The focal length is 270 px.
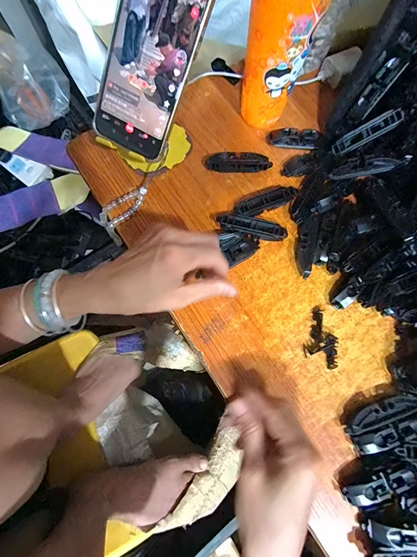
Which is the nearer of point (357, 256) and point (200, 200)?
point (357, 256)

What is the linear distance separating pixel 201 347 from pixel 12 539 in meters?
0.289

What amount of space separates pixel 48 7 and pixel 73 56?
0.100m

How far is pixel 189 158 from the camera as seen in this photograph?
1.168 feet

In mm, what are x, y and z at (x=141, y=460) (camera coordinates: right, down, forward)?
(-106, 289, 428)

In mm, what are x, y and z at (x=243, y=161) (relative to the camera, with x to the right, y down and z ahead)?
(44, -148, 342)

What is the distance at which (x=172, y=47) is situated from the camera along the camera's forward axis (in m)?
0.250

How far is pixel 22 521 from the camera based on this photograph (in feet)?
0.995

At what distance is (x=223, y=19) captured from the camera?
2.713ft

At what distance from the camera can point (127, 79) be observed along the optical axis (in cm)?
26.7

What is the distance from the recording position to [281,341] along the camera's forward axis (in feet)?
0.960

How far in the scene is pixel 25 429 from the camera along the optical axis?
23.0cm

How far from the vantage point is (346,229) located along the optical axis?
0.989 ft

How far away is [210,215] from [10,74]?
78.3 centimetres

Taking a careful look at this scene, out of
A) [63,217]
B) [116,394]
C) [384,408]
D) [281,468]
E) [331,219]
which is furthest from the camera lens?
[63,217]

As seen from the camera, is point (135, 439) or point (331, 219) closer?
point (331, 219)

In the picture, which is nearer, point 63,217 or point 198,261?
point 198,261

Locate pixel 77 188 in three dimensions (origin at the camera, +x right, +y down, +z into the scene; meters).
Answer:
(-0.334, -0.229, 0.685)

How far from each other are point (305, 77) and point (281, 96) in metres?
0.118

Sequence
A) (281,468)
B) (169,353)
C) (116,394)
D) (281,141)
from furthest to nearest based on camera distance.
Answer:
(169,353) > (116,394) > (281,141) > (281,468)

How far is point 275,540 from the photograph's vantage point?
6.99 inches

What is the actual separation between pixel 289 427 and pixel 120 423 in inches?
13.43

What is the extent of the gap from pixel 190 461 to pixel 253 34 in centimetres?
57.2
